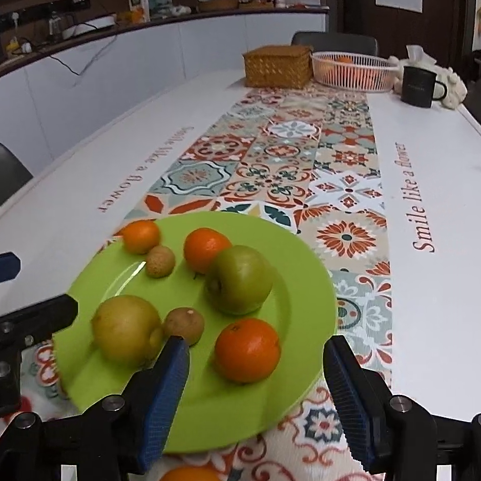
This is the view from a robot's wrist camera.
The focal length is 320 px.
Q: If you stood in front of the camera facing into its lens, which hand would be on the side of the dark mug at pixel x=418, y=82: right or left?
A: Left
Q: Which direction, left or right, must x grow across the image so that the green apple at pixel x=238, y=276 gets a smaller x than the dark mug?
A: Right
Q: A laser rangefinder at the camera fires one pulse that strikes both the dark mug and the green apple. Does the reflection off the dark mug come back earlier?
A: No
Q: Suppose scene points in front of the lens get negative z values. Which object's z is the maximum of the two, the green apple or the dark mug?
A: The green apple
